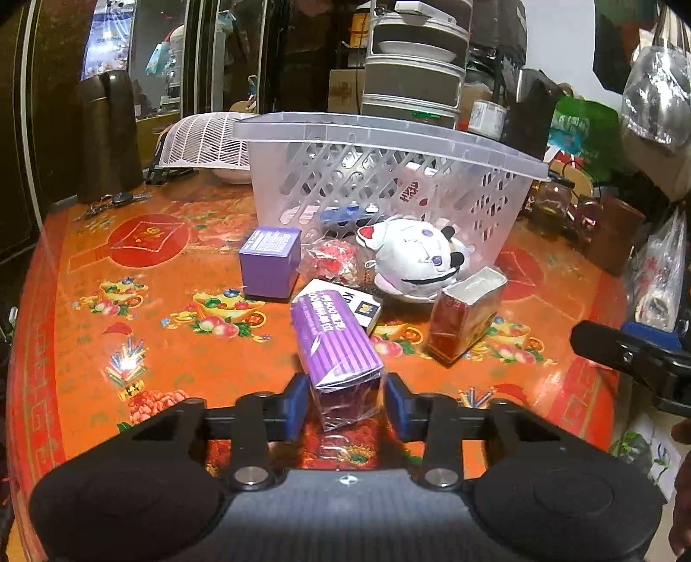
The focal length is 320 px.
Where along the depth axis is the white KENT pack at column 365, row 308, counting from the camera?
about 22.1cm

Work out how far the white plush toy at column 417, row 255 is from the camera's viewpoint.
about 22.3cm

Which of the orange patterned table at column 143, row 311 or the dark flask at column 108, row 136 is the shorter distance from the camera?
the orange patterned table

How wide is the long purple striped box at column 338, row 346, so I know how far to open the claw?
about 3.5cm

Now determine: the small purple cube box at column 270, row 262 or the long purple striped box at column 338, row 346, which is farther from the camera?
the small purple cube box

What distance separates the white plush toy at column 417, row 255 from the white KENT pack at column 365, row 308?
about 5.3cm

